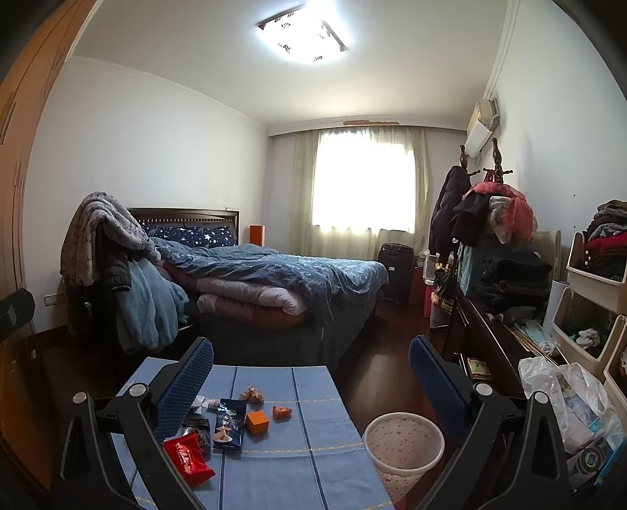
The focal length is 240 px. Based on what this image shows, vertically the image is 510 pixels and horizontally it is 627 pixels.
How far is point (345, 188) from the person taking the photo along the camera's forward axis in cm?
331.2

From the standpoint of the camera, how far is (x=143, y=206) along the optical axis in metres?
1.992

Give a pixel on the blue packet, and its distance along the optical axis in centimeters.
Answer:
(230,425), 38.8 centimeters

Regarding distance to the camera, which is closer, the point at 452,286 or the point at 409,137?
the point at 452,286

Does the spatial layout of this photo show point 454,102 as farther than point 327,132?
No

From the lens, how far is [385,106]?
2534 mm

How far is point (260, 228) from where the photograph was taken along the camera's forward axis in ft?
11.371

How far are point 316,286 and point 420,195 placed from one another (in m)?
2.715

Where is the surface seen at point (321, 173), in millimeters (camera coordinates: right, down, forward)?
(168, -1456, 3424)

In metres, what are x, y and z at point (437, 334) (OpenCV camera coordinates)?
(1.209, 0.614, 2.001)

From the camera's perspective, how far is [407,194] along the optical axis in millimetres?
2986

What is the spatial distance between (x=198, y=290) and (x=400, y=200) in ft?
9.320

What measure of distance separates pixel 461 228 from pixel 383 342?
124.1 cm

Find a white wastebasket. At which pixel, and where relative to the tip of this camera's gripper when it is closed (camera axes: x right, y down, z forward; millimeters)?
(403, 441), offset (284, 486, 423)

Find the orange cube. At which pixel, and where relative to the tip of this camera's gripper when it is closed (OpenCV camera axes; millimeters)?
(257, 422), offset (-105, 262, 266)

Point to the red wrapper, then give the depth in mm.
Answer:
(188, 459), 269 mm

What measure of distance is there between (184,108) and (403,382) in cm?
350.1

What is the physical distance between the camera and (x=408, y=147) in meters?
2.865

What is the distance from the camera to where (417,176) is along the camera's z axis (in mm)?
2876

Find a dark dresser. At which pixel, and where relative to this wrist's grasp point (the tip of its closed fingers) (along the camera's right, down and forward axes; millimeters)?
(489, 345), offset (595, 216, 474)

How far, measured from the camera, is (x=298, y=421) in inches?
17.70

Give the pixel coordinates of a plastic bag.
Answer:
[564, 396]

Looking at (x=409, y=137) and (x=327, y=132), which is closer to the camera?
(x=409, y=137)
